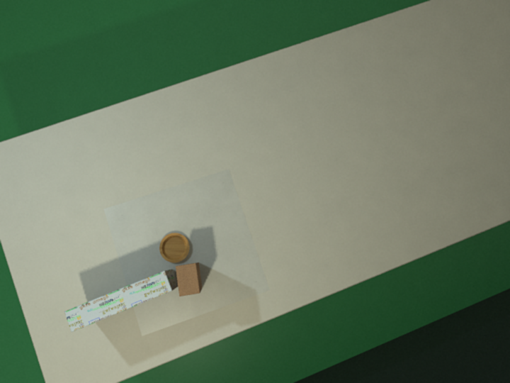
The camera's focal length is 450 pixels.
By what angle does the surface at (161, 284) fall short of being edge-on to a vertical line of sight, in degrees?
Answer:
about 90 degrees
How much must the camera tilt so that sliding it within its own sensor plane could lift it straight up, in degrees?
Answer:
about 80 degrees
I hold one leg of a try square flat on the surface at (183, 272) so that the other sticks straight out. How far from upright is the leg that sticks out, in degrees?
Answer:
about 0 degrees
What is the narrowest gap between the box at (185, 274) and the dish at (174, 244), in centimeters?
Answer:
about 0.7 centimetres
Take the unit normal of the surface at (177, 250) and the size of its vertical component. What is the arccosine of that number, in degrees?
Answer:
about 0 degrees
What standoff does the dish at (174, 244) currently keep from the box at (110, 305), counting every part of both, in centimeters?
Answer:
about 1.2 centimetres
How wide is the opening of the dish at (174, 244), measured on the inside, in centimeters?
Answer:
about 4.9 centimetres
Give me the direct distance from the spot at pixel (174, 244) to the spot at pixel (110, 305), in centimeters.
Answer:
about 19.2 centimetres
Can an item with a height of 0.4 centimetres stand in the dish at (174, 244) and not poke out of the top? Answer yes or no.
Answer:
yes
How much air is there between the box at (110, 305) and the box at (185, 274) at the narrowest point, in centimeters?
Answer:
about 1.0 centimetres
